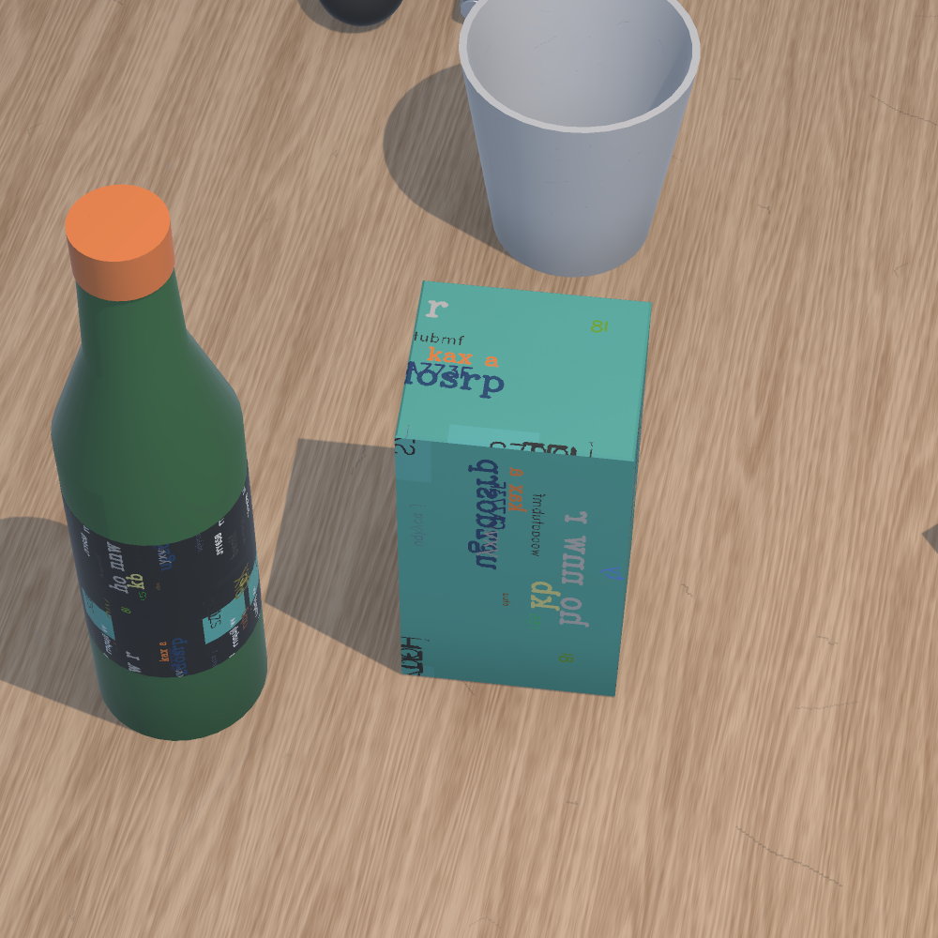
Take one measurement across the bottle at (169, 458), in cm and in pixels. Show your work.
Physical size: about 5.8 cm
Opposite edges: (59, 479), (245, 445)
Size in pixels = sqrt((245 - 59)^2 + (479 - 445)^2) = 189 px
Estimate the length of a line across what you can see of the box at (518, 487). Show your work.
Physical size: about 7.6 cm
Opposite edges: (395, 476), (634, 499)
Size in pixels = sqrt((634 - 395)^2 + (499 - 476)^2) = 240 px
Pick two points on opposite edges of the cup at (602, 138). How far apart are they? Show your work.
Physical size: about 7.5 cm
Opposite edges: (476, 138), (675, 138)
Size in pixels = 675 - 476 = 199 px
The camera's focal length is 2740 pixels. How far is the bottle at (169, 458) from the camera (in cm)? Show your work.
Distance = focal length * physical size / size in pixels = 2740 * 5.8 / 189 = 84.1 cm
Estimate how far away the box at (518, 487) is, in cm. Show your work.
Distance = focal length * physical size / size in pixels = 2740 * 7.6 / 240 = 86.8 cm
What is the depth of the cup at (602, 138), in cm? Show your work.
Distance = focal length * physical size / size in pixels = 2740 * 7.5 / 199 = 103.3 cm
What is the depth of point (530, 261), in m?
1.078
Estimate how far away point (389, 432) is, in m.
1.032
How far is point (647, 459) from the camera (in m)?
1.024
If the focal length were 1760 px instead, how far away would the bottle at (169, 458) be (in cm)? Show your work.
Distance = focal length * physical size / size in pixels = 1760 * 5.8 / 189 = 54.0 cm
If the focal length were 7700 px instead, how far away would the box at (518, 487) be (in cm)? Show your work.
Distance = focal length * physical size / size in pixels = 7700 * 7.6 / 240 = 243.8 cm
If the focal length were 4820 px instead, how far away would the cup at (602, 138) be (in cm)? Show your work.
Distance = focal length * physical size / size in pixels = 4820 * 7.5 / 199 = 181.7 cm
